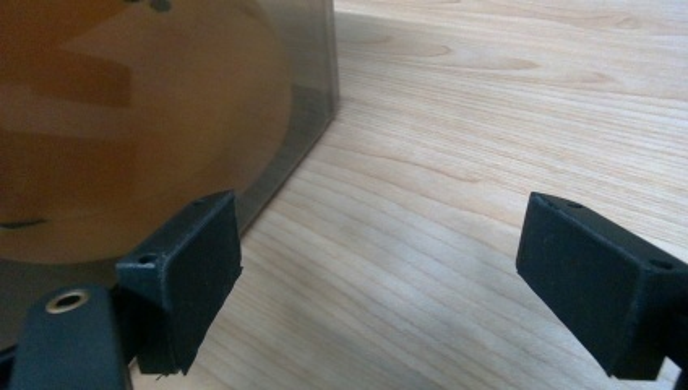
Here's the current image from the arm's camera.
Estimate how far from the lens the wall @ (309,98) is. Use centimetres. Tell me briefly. The wall @ (309,98) sits about 17 cm away.
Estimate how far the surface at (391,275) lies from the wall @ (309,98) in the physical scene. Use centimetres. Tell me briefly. It's about 9 cm.
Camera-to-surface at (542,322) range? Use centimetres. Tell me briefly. The depth is 12 cm.
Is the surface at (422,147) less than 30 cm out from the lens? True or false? true
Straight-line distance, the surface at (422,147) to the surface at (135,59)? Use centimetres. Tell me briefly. Just about 12 cm.
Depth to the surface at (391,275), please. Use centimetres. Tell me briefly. It's roughly 13 cm from the lens.
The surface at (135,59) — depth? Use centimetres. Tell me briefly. 9 cm, roughly.
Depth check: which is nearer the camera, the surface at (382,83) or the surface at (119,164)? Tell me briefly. That would be the surface at (119,164).
